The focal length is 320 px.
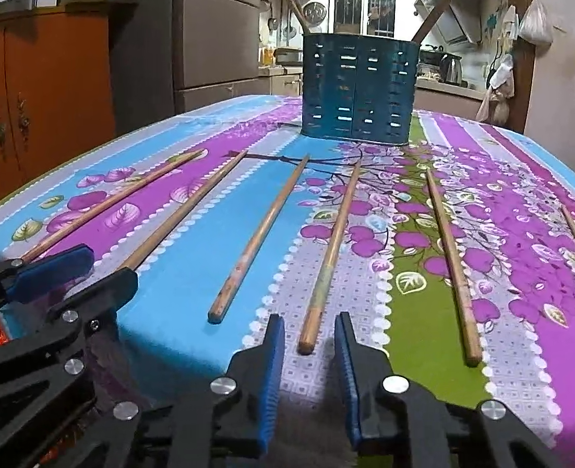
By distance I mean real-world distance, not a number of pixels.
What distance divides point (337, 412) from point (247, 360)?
42 mm

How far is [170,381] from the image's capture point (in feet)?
0.41

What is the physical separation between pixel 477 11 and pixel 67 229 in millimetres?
2668

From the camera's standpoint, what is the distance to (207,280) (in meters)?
0.16

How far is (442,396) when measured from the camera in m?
0.10

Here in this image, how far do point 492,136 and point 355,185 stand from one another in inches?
18.86

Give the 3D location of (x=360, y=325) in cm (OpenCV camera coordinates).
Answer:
(3.2, 4.1, 13.7)

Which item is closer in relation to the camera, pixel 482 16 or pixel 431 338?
pixel 431 338

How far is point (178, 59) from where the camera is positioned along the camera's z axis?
0.88 m

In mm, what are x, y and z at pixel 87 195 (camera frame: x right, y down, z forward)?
(-201, -41, 275)

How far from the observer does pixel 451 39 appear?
211.1 centimetres

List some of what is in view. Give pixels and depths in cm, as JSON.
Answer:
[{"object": "blue perforated utensil holder", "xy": [358, 86], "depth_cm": 36.6}]

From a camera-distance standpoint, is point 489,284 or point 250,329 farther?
point 489,284

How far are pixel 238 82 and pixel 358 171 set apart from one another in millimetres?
1116

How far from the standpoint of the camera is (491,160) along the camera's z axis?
0.38 m

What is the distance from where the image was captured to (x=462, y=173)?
31.7cm

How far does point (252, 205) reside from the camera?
240mm

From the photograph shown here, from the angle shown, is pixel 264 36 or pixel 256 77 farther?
pixel 264 36
